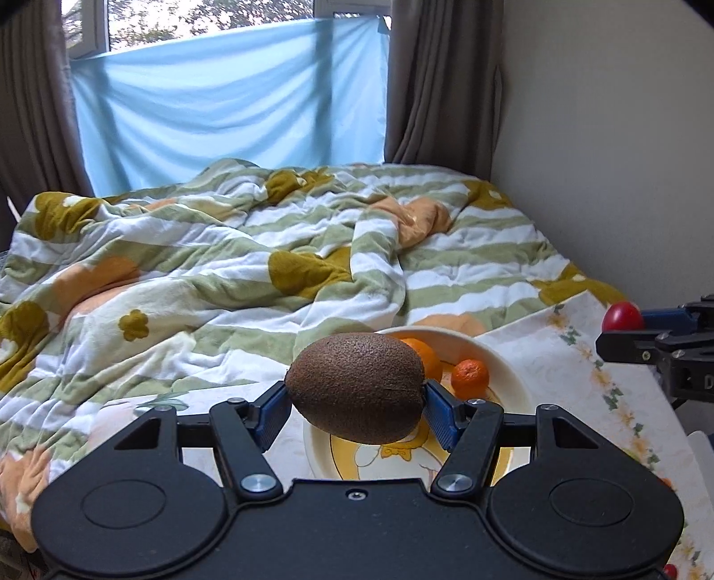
Query: Which is at a greater distance from the camera, the spot at (400, 192) or the spot at (401, 475)? Reply in plain English.
Result: Comparing how far the spot at (400, 192) and the spot at (401, 475) are from the camera, the farther is the spot at (400, 192).
Query: Compute the norm of the vector from the spot at (318, 195) to the spot at (558, 398). (Unit: millimetres) Reply in plain English.
Result: The spot at (318, 195) and the spot at (558, 398) are 832 millimetres apart.
Query: What depth does the camera see the spot at (433, 207) at in millimetres? Reply in plain English.
Result: The z-distance from the camera to the spot at (433, 207) is 847 millimetres.
Query: Verify: the spot at (318, 195) has smaller depth from the camera than the spot at (149, 308).
Result: No
Query: If I'm looking through this camera, how far away is the spot at (93, 187) in millimetres? Reply in plain English.
Result: The camera depth at the spot at (93, 187) is 1017 millimetres.
Query: Range to the spot at (558, 398) in millimetres? Reply in plain English.
Result: The range from the camera to the spot at (558, 398) is 291 millimetres.
